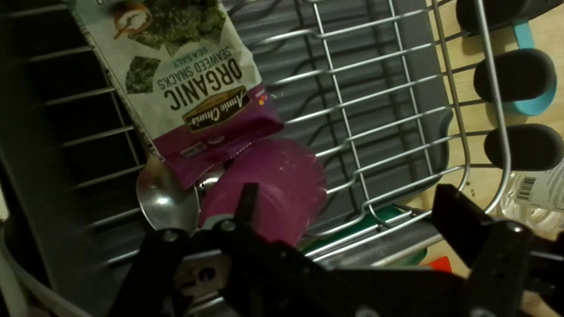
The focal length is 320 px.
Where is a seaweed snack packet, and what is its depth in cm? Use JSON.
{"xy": [175, 56], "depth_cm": 20.7}
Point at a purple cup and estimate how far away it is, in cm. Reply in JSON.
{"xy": [279, 164], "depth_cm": 19.8}
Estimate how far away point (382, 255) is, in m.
0.239
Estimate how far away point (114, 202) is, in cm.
24.6
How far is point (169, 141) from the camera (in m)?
0.209
